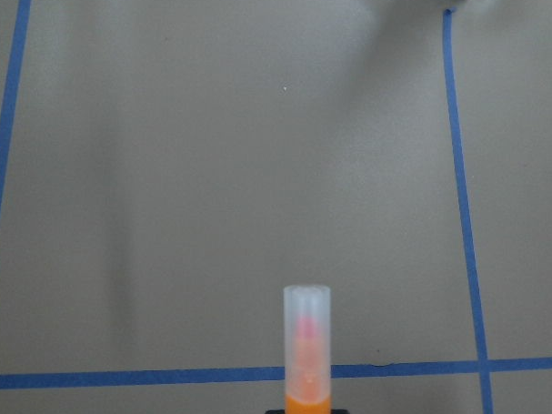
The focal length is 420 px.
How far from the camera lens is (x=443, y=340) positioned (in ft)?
1.199

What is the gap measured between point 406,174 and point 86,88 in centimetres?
29.1

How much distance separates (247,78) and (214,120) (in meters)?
0.052

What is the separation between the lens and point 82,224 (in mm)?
332

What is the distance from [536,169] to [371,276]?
0.688 feet

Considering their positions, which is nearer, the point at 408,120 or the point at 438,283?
the point at 438,283

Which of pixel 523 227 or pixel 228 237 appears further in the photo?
pixel 523 227

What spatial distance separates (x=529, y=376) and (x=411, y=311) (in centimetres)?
12.4

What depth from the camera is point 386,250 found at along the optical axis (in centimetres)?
37.4

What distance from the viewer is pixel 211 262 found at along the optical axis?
0.344m

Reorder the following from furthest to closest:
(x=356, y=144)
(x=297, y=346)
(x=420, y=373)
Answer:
(x=356, y=144), (x=420, y=373), (x=297, y=346)

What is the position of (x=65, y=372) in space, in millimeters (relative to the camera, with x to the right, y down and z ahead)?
(-154, 121, 308)

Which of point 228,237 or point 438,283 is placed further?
point 438,283

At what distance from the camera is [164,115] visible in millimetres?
363

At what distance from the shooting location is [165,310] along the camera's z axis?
0.330 meters

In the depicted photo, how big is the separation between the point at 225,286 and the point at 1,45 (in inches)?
10.78

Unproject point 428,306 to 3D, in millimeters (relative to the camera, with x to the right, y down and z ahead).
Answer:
(134, 87, 370)

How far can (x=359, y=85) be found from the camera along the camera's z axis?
0.404 m

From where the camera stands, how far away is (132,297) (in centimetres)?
32.7

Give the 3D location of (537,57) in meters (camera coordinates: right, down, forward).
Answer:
(0.282, -0.161, 0.452)

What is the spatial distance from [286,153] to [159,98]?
0.391 feet

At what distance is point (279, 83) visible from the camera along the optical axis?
0.390 meters

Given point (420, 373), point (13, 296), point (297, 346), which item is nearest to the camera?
point (297, 346)
